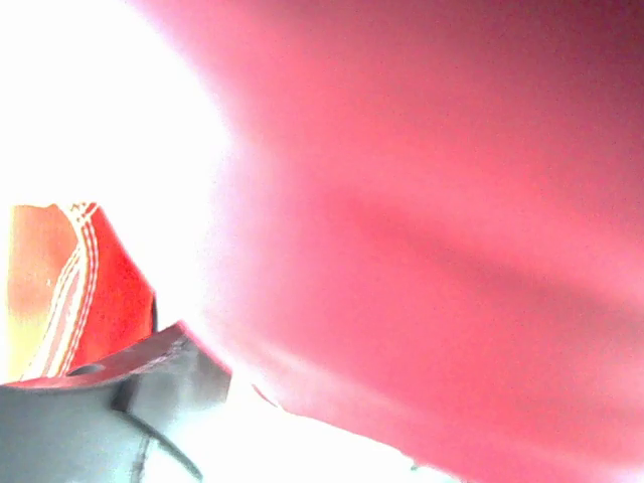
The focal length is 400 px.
Query: How far is the point at x=151, y=457 away from the point at x=90, y=237, in centimeters? Leave out the unit.
Result: 10.0
Query: How far is the point at x=90, y=256 away from the point at x=16, y=213, in centimeters? Leave out the unit.
Result: 5.7
Query: How far is the point at x=130, y=365 away from the point at x=178, y=373, in centimeters? Leave out the unit.
Result: 1.1
Query: Looking at this photo, what's the depth of the point at x=90, y=256, in centimeters? Leave out the unit.
Result: 14.6
